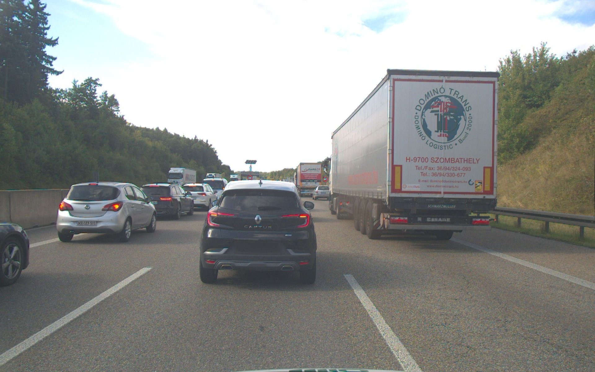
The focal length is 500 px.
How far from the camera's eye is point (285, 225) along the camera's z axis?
23.5 ft

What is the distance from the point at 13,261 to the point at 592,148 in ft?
91.1

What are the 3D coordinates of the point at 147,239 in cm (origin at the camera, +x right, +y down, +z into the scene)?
(-417, 144, 1352)

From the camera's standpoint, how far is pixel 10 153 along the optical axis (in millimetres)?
56037

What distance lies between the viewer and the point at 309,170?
197 feet

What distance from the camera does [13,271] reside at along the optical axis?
24.0ft

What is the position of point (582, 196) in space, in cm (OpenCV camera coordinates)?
(1180, 54, 2110)

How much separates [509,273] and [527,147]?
29985mm

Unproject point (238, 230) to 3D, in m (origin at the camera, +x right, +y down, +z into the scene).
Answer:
(-0.91, 0.64, 7.10)

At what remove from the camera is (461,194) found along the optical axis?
11.4 meters

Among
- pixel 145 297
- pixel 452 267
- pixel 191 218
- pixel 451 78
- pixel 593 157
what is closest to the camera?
pixel 145 297

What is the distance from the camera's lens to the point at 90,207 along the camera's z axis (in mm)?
12202

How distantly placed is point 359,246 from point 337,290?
17.7ft

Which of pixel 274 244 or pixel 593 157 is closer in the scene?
pixel 274 244

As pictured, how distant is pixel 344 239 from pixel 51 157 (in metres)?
60.4

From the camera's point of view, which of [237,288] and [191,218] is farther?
[191,218]

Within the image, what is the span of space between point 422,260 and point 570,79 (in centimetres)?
4128

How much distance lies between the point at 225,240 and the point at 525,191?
80.1 feet

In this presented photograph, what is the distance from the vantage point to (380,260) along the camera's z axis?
1079 cm

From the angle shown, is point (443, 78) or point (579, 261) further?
point (443, 78)

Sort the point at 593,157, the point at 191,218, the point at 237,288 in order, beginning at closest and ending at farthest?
the point at 237,288
the point at 191,218
the point at 593,157

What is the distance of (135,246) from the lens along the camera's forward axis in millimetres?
11948

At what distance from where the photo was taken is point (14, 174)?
57.1m
